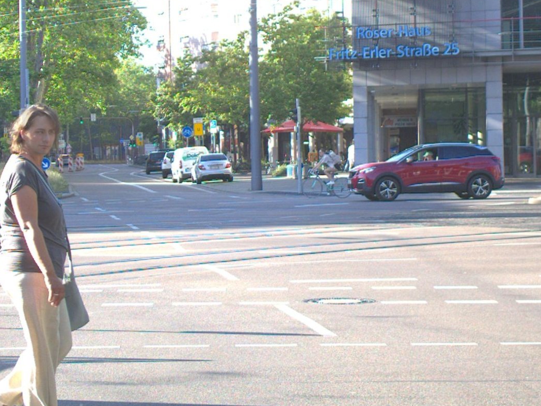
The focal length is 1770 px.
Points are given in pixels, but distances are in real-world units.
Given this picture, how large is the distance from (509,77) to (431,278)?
152ft

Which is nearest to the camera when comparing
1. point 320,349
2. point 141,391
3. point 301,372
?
point 141,391

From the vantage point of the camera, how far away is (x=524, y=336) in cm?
1504

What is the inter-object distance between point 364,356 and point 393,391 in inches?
79.0

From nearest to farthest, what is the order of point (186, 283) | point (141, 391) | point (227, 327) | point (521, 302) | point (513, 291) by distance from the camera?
point (141, 391)
point (227, 327)
point (521, 302)
point (513, 291)
point (186, 283)

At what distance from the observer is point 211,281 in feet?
69.3

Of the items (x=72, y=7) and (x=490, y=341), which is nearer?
(x=490, y=341)

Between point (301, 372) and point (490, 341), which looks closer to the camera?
point (301, 372)

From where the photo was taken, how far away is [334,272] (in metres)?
22.3

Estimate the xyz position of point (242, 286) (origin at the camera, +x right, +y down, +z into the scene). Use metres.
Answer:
(-0.32, 0.96, 20.37)

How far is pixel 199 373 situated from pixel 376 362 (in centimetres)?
145

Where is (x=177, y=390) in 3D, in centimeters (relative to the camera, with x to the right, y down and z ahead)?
(-61, 122, 1159)

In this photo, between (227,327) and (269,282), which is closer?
(227,327)

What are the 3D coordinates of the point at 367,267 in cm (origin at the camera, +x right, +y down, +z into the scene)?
(126, 83, 2307)

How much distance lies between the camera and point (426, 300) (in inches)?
726

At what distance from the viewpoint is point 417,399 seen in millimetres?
11330

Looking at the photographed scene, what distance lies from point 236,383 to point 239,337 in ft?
10.2

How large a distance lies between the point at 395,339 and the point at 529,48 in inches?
2052

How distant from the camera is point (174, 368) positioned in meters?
12.7

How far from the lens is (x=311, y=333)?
15167 mm

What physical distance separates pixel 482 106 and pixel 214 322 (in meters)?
57.2

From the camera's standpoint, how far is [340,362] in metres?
13.0

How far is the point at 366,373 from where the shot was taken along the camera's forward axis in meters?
12.3
